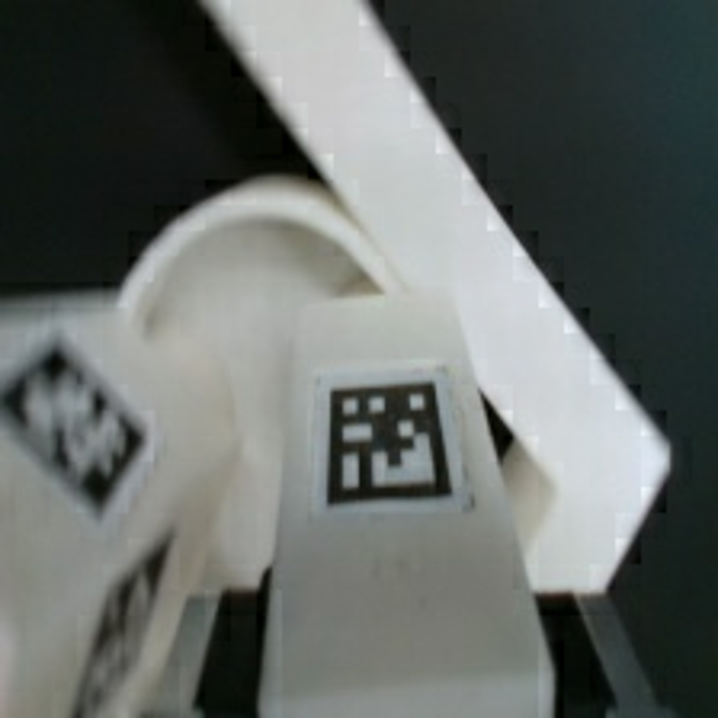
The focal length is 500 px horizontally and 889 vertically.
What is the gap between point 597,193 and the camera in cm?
14.4

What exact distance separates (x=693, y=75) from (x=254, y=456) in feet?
0.450

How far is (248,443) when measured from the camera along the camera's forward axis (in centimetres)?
14.9

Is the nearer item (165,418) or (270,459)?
(165,418)

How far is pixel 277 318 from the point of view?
14.3 cm

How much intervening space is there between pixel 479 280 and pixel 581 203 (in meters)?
0.044

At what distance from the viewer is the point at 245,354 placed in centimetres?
14.4

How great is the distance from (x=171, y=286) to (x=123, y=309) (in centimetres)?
1.4

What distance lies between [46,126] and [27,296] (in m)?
0.030

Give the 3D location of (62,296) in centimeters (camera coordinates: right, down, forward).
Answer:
(-9.1, -1.0, 15.3)

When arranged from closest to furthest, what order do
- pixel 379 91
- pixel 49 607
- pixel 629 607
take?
pixel 49 607
pixel 379 91
pixel 629 607

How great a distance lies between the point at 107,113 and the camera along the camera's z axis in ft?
0.474

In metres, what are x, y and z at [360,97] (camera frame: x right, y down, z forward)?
(-0.001, -0.033, 0.115)

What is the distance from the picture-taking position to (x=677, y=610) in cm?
16.4

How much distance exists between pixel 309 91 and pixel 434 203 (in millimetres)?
32

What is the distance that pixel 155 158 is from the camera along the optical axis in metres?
0.146

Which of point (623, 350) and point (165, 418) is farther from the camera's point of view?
point (623, 350)

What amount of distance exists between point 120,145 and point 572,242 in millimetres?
131

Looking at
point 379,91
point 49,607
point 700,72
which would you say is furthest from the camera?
point 700,72

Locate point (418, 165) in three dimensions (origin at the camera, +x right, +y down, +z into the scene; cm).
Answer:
(1.3, -2.5, 11.7)

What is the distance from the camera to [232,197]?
0.387 ft

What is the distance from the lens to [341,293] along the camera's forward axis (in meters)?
0.141

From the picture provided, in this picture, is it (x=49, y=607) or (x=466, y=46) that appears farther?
(x=466, y=46)
